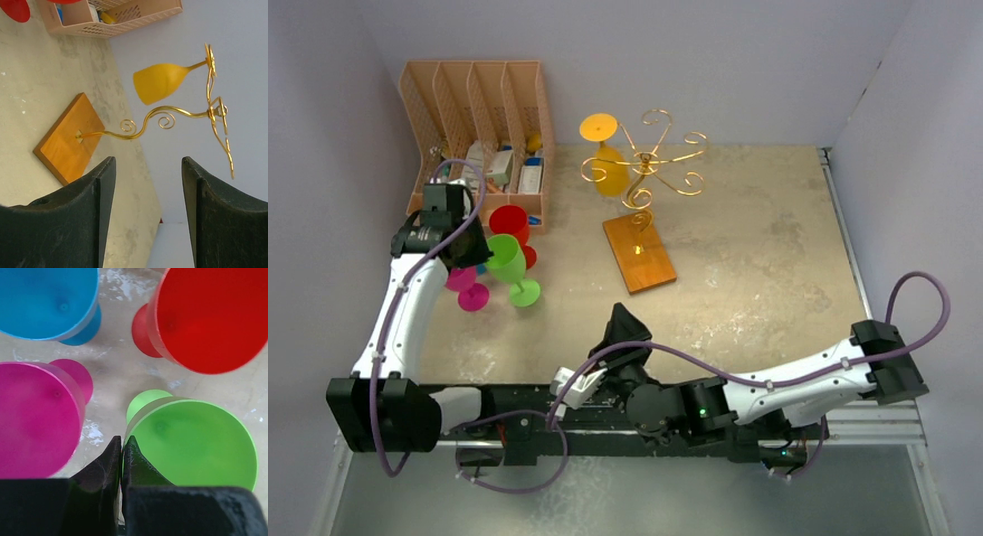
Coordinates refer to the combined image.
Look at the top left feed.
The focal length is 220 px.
Input: Tell me the distance between the camera and point <85, 107>. I need it in cm.
Output: approximately 55.5 centimeters
Input: How far away from the viewer does point <206, 223> sit, in cm?
Output: approximately 8.4 centimeters
Input: Work out whether point <217, 39> or point <254, 182> is the more distant one.
Output: point <254, 182>
Input: What's the depth of point <157, 105> in this frame, in cm?
Output: approximately 82.6 centimeters
Input: Estimate depth: point <92, 19>. I need it in cm.
Output: approximately 52.4 centimeters
Input: I'd like the distance from the camera to point <218, 89>. I need it in cm.
Output: approximately 73.5 centimeters
Input: I'd like to know the distance between point <92, 19> and point <217, 39>. I need it in cm.
Output: approximately 39.9 centimeters
